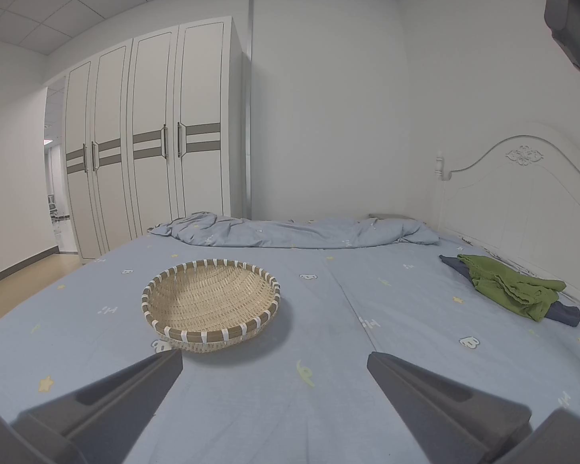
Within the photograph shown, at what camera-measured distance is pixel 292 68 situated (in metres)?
1.610

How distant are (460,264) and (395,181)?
1.394m

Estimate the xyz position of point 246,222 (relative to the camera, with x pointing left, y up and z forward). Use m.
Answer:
(0.227, 0.053, 1.075)

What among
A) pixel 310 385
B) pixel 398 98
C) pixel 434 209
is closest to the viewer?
pixel 310 385

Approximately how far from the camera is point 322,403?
8.84 inches

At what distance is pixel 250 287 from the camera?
479 mm

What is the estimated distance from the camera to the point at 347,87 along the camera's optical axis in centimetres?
167.1

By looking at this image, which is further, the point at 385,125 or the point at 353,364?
the point at 385,125

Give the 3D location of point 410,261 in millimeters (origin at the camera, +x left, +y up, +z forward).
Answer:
(-493, -109, 771)

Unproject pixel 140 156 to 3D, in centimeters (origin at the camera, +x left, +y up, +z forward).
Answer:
(106.5, 57.2, 123.1)

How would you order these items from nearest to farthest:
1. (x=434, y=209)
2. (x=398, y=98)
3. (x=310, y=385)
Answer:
(x=310, y=385)
(x=434, y=209)
(x=398, y=98)

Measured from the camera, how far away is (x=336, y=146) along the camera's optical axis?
5.943 feet

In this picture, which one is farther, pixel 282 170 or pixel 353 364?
pixel 282 170

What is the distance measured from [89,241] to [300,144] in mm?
2087

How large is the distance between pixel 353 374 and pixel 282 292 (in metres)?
0.283

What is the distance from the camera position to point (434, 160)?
1445 millimetres

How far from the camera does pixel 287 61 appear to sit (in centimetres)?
158.9

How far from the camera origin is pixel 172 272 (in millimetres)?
429

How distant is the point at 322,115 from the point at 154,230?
1.646 meters

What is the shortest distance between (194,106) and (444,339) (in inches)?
65.51

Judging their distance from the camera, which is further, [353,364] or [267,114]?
[267,114]

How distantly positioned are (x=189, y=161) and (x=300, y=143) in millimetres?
977

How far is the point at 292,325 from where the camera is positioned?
0.389m
